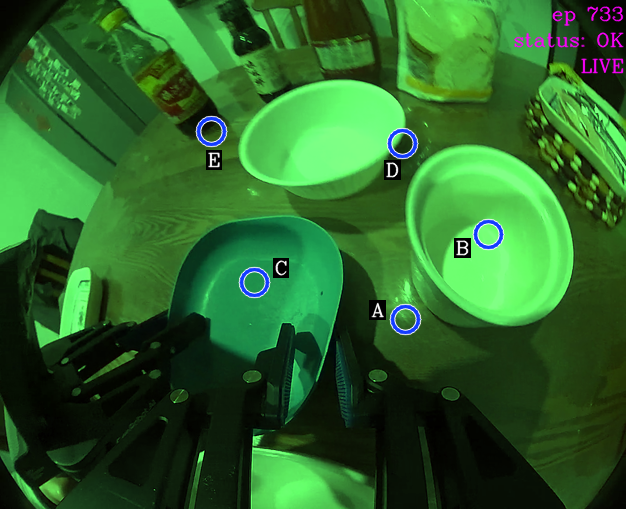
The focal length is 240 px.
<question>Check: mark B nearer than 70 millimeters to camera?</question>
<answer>Nope.</answer>
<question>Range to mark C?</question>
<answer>Approx. 160 millimeters.</answer>
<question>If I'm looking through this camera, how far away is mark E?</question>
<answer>Approx. 271 millimeters.</answer>
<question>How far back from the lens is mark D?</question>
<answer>Approx. 175 millimeters.</answer>
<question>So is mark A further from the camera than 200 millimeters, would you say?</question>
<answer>Nope.</answer>
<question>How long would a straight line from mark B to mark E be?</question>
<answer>Approx. 332 millimeters.</answer>
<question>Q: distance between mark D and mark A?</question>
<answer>Approx. 144 millimeters.</answer>
